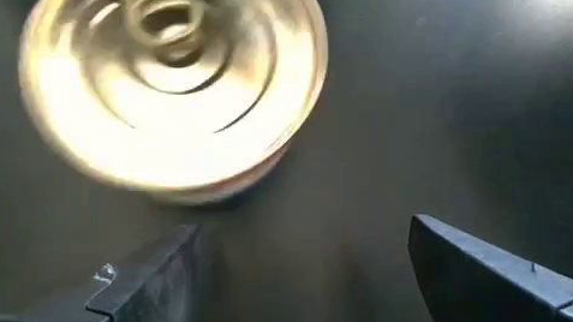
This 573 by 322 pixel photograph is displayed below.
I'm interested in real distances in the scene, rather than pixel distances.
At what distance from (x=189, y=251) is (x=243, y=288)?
0.063 m

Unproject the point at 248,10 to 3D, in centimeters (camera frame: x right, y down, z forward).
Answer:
(-1.2, -4.7, 12.4)

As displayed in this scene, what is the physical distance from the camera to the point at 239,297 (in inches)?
5.68

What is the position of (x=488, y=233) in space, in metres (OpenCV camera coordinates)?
(0.082, 0.030, 0.159)

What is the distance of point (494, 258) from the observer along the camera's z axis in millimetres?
77

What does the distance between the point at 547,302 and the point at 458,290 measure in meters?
0.023

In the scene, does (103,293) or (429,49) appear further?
(429,49)

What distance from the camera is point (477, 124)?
0.566 feet

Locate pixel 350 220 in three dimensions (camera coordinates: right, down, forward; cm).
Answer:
(2.5, 2.4, 15.6)

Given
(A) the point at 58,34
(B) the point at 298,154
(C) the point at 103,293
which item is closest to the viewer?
(C) the point at 103,293

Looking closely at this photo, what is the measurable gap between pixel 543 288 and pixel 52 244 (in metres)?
0.153

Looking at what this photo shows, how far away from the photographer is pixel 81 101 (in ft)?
0.374

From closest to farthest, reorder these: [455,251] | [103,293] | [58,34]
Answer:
[103,293] → [455,251] → [58,34]

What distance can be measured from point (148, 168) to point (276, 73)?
0.047 m

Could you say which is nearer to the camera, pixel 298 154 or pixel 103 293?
pixel 103 293

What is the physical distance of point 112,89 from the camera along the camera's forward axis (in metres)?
0.118

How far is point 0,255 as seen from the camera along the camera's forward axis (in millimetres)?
141

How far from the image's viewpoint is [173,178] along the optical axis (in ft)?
0.353

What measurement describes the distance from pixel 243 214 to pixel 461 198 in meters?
0.090

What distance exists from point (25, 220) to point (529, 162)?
0.206 m

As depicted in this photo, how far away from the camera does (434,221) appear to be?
99 millimetres

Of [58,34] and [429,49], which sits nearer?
[58,34]

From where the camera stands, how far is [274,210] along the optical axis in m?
0.154
